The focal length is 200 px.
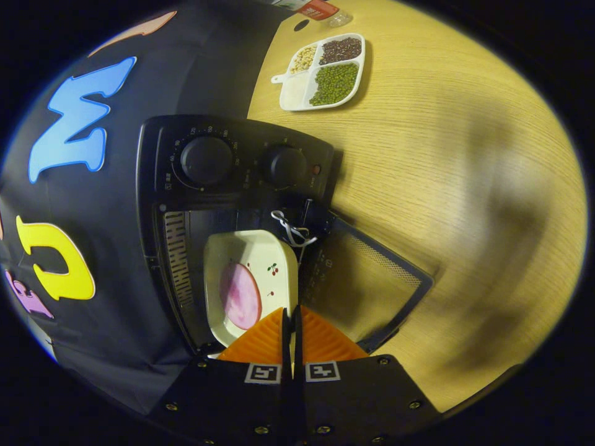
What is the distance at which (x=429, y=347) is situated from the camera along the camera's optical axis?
117 millimetres

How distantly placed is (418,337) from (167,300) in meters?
0.242

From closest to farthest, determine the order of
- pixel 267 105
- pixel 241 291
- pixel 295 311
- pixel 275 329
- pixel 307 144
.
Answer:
pixel 275 329 → pixel 295 311 → pixel 307 144 → pixel 241 291 → pixel 267 105

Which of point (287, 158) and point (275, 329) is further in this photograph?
point (287, 158)

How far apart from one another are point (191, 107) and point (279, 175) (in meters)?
0.318

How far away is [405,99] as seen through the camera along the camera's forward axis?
0.123 m

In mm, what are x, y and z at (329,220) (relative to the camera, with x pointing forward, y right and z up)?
(170, 28, 3)

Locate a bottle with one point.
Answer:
(311, 8)

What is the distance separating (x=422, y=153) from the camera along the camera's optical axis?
12.7cm

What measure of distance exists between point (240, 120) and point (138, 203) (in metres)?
0.096

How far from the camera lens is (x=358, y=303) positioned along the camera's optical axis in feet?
0.490

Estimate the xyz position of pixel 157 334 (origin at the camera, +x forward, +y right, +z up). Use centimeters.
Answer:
(45.7, -48.7, -44.6)

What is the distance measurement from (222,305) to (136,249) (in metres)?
0.301

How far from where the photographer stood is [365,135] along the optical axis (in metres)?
0.167

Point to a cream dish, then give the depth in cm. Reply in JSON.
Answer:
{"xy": [253, 279], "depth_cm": 17.9}

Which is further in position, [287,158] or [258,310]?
[258,310]

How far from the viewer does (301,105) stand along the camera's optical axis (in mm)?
211

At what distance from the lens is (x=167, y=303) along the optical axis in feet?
0.479

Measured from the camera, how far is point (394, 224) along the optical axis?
157 mm

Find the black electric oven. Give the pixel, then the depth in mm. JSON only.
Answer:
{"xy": [238, 161], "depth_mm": 132}
